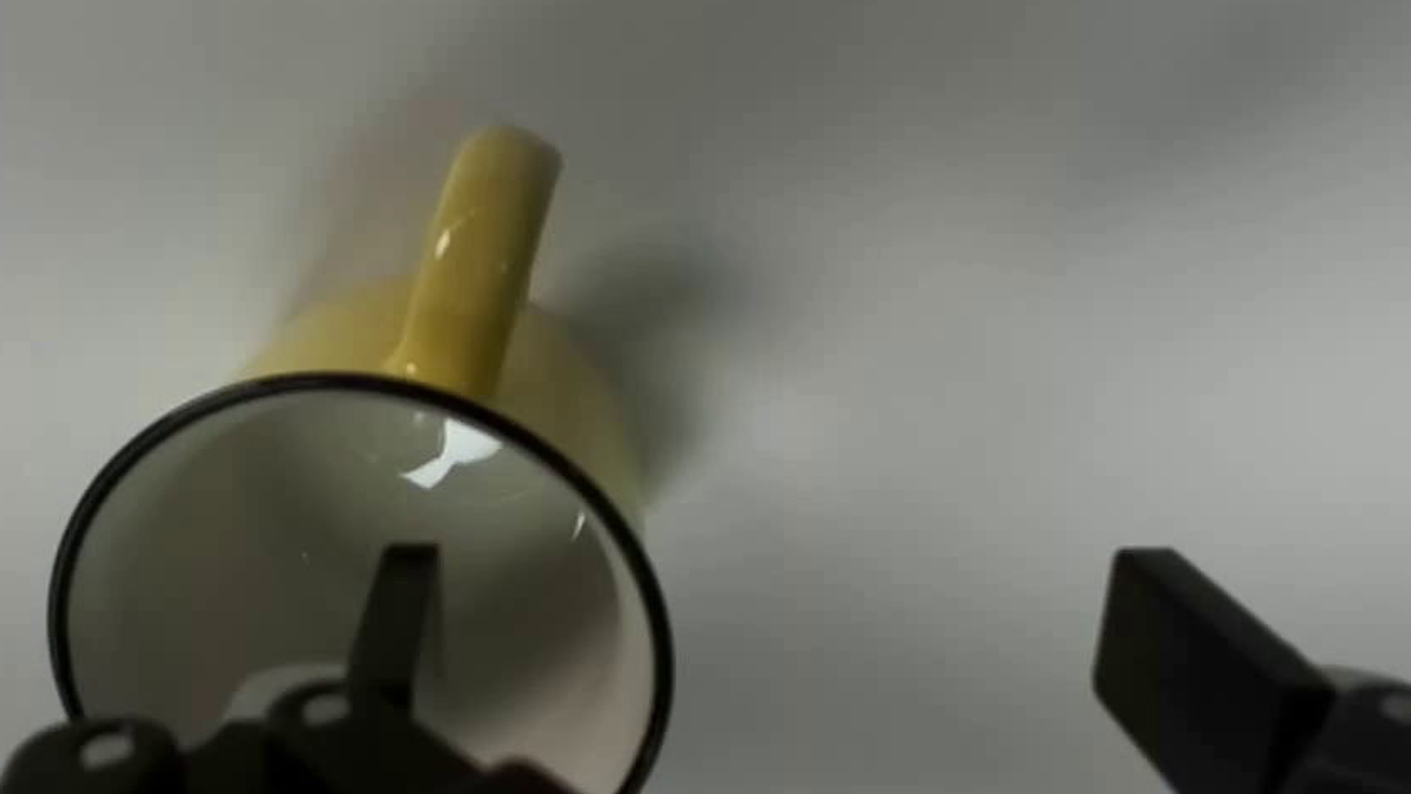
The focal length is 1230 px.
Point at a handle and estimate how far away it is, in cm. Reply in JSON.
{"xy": [508, 164], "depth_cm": 18.7}
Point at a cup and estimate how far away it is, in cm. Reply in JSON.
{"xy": [298, 497], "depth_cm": 26.4}
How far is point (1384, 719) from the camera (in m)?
0.114
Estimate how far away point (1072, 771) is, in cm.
28.3
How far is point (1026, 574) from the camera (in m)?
0.266
